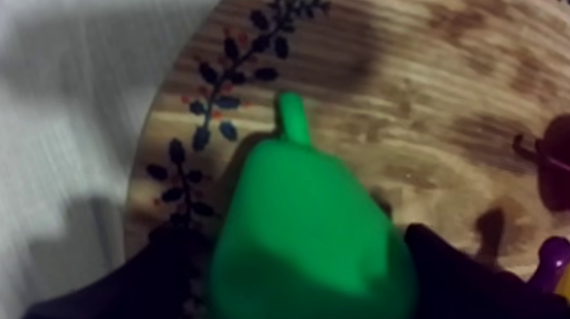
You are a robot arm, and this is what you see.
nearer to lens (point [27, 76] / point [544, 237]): point [27, 76]
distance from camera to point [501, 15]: 14.4 cm
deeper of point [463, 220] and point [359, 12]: point [463, 220]
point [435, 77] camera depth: 14.9 cm
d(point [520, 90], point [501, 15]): 3.5 cm
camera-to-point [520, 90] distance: 15.4 cm
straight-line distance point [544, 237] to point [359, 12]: 14.6 cm
